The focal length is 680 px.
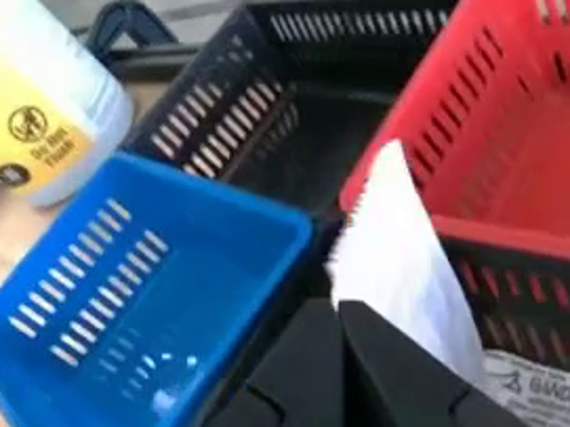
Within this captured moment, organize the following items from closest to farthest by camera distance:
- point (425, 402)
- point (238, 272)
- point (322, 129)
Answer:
point (425, 402)
point (238, 272)
point (322, 129)

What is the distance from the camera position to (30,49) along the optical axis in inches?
16.52

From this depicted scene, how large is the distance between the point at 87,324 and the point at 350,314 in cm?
24.4

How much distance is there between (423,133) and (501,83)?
4.4cm

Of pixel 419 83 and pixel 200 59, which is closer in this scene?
pixel 419 83

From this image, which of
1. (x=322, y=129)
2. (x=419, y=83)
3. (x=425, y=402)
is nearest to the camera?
(x=425, y=402)

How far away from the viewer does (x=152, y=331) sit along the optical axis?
0.316 meters

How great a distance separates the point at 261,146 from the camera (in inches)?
14.48

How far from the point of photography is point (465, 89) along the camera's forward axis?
0.242 metres

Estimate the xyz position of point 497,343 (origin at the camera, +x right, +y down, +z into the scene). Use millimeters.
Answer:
(61, 38, 199)

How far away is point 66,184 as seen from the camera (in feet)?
1.492

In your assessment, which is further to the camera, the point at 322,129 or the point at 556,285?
the point at 322,129

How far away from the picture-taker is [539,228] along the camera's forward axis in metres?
0.234

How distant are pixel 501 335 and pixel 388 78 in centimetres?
16.8

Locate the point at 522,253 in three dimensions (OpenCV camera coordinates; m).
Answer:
(0.058, 0.010, 0.168)

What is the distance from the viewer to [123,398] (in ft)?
0.984

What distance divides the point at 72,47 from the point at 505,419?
1.423 feet

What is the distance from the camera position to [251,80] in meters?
0.367

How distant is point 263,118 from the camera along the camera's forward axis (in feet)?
1.226

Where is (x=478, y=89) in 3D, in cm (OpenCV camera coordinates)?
(6.9, -4.4, 24.4)

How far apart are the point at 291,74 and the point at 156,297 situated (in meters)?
0.142

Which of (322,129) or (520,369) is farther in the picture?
(322,129)
